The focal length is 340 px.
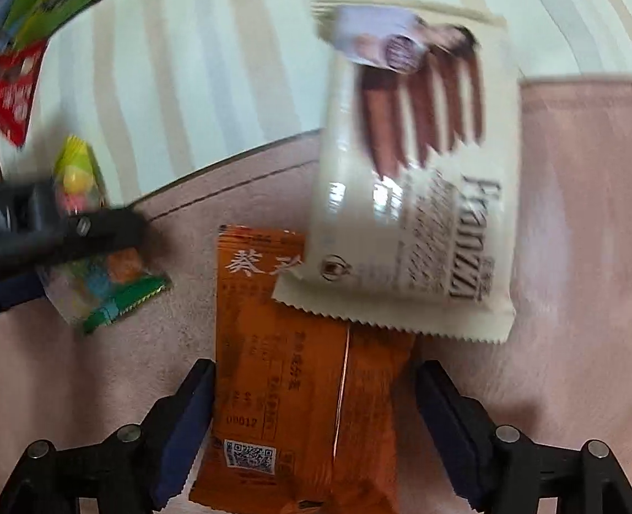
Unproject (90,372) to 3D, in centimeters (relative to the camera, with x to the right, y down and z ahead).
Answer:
(-11.6, 5.7, 14.0)

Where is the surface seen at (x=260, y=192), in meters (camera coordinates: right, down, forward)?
(-0.020, -0.023, 0.121)

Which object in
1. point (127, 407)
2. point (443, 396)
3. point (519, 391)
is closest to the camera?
point (443, 396)

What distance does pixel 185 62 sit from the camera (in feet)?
0.373

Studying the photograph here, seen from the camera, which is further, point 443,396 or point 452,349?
point 452,349

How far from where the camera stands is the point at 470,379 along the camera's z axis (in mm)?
109

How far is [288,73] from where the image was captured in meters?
0.110

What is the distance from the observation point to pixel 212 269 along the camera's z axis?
0.412ft

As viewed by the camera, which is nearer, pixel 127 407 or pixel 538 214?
pixel 538 214

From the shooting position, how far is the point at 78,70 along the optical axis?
122 mm

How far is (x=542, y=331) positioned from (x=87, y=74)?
226mm

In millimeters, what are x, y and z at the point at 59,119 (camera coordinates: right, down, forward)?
(-126, -70, 124)

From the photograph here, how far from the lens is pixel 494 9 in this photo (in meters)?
0.095

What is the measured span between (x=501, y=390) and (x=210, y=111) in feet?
0.493

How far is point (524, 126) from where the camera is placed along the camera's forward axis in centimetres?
10.1

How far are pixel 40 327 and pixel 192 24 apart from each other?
178mm

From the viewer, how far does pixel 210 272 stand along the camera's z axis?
12.6 centimetres

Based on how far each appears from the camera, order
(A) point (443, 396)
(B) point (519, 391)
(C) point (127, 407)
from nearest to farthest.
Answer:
1. (A) point (443, 396)
2. (B) point (519, 391)
3. (C) point (127, 407)

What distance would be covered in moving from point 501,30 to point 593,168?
62 millimetres

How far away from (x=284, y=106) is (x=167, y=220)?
2.49 inches

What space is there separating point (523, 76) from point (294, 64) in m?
0.086

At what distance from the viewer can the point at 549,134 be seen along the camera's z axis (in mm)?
99

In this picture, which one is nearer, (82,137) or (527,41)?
(527,41)
